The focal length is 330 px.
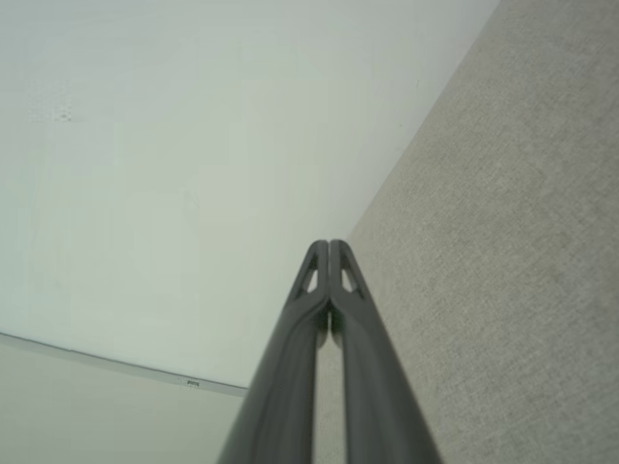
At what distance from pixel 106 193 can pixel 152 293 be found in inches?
11.18

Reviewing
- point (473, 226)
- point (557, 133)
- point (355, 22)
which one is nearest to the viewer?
point (557, 133)

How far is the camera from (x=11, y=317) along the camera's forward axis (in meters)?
0.933

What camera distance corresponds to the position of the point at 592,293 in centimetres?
13.6

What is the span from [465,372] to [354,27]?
1.582ft

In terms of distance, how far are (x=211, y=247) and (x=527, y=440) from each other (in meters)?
0.676

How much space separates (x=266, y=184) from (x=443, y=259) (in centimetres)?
44.9

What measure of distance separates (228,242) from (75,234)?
339 millimetres

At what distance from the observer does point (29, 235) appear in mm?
744

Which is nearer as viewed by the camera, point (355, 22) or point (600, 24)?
point (600, 24)

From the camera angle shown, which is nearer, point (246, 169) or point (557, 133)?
point (557, 133)

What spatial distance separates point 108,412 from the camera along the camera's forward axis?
0.920 metres

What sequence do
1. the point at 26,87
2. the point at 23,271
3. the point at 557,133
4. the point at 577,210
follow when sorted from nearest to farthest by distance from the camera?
the point at 577,210 → the point at 557,133 → the point at 26,87 → the point at 23,271

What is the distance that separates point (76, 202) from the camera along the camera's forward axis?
68.6 centimetres

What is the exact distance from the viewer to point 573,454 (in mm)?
126

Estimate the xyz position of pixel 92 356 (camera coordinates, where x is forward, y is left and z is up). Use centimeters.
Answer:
(99.1, 64.9, -37.0)

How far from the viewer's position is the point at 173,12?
0.479 m

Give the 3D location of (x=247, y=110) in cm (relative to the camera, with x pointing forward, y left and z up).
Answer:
(55.6, 10.4, 20.5)

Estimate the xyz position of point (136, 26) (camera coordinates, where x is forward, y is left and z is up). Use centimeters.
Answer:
(49.2, 25.9, 30.9)

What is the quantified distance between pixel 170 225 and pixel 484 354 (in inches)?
26.07

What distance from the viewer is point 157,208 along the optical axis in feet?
2.244

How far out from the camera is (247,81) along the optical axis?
53.0cm

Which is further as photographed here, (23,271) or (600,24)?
(23,271)
